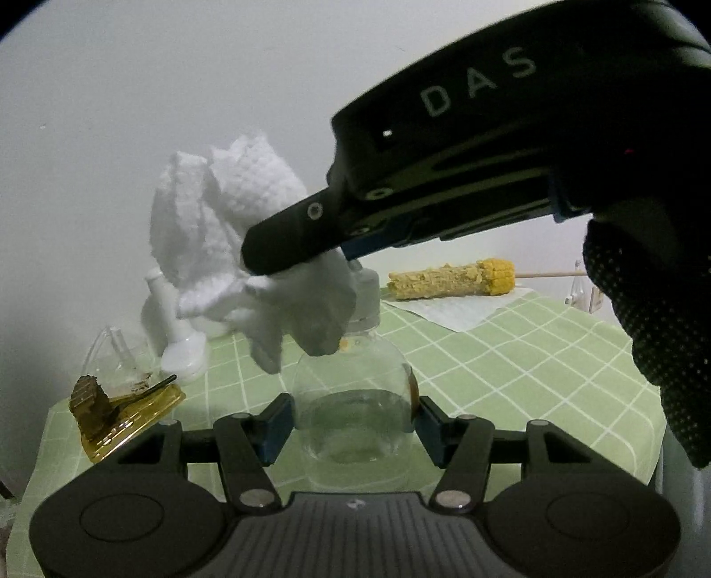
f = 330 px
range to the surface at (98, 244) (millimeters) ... 300
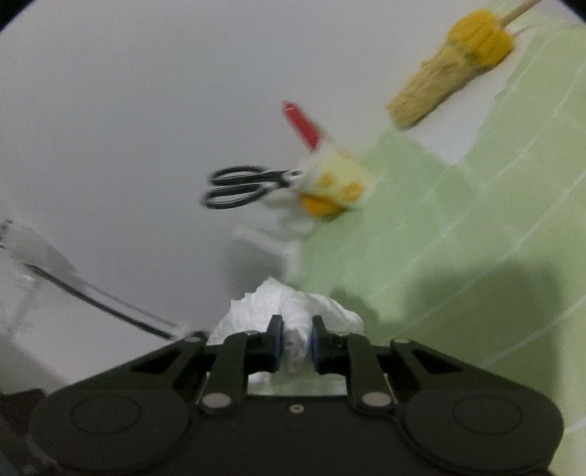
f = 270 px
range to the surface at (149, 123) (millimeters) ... 338
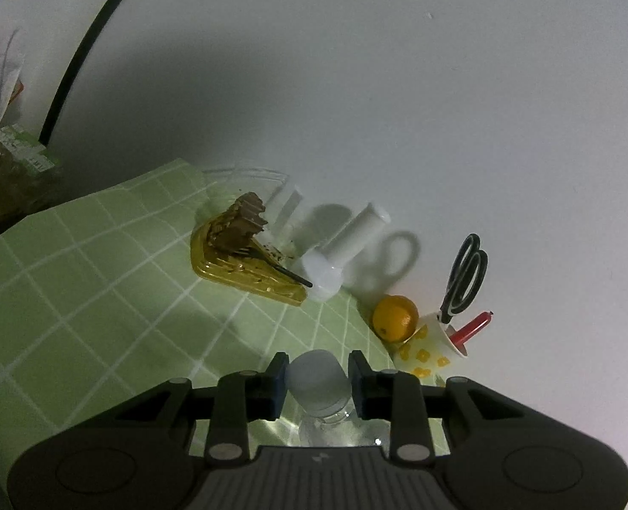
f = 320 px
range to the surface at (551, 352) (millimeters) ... 423
